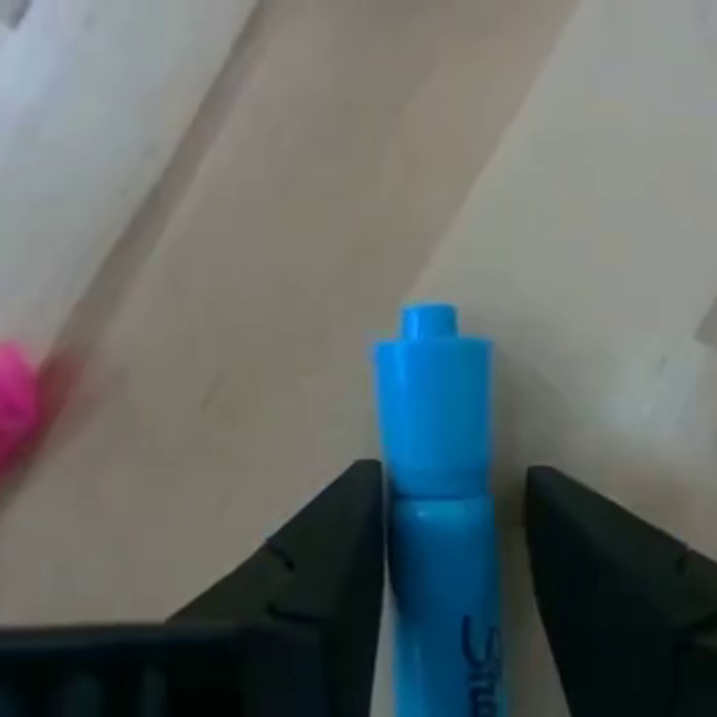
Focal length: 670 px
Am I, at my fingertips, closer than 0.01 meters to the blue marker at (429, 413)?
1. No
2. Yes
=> 1
